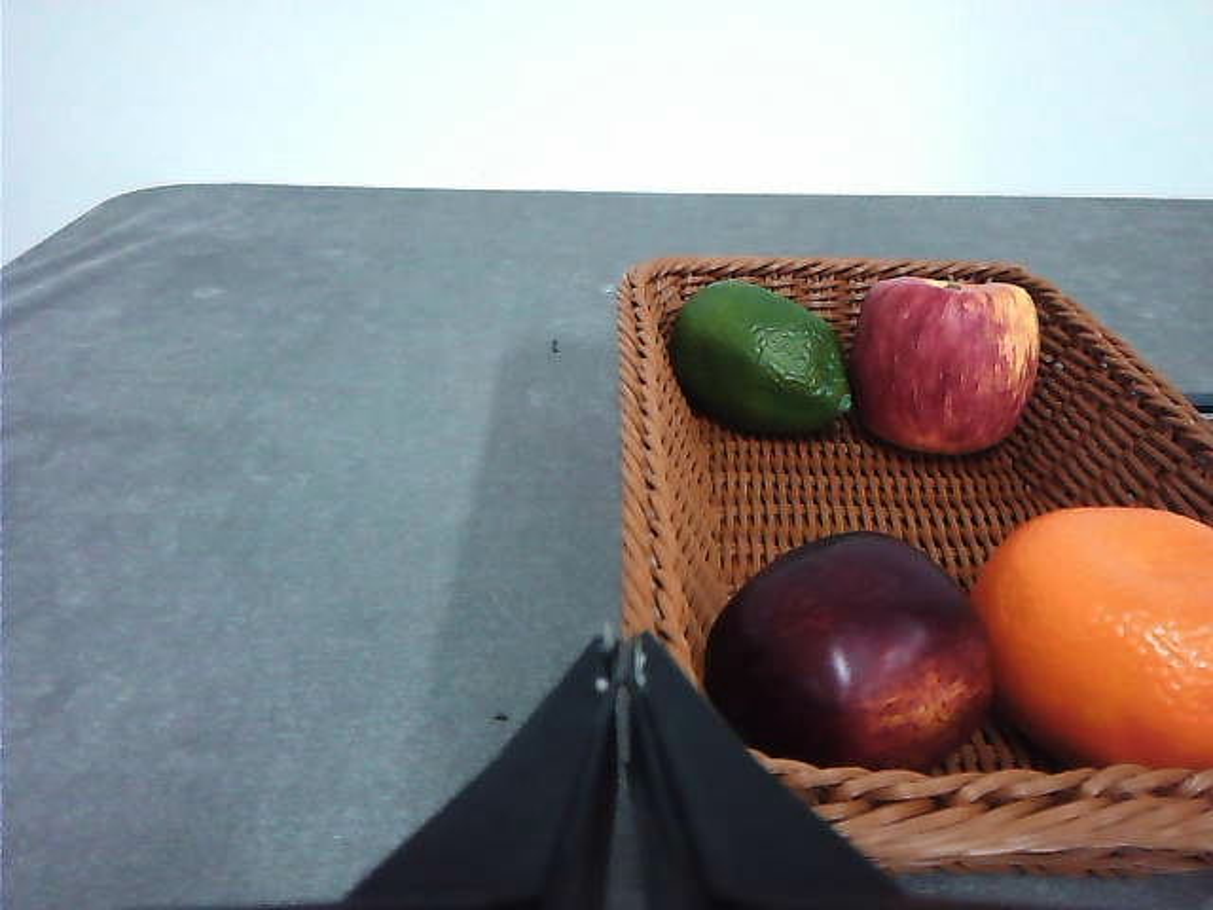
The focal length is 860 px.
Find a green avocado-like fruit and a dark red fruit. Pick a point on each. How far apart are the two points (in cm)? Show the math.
Green avocado-like fruit: pixel (759, 359), depth ≈ 34.6 cm
Dark red fruit: pixel (853, 651), depth ≈ 19.6 cm
Gap in the image plane ≈ 8.3 cm
Depth gap = 34.6 - 19.6 = 15.0 cm
Total distance = sqrt(gap in the image plane^2 + depth gap^2) = sqrt(8.3^2 + 15.0^2) = 17.1 cm
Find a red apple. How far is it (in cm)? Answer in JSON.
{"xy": [946, 363], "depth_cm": 32.5}
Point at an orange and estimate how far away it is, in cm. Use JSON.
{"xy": [1109, 636], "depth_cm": 20.4}
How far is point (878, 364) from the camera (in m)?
0.341
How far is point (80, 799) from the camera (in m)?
0.230
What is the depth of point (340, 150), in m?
0.681
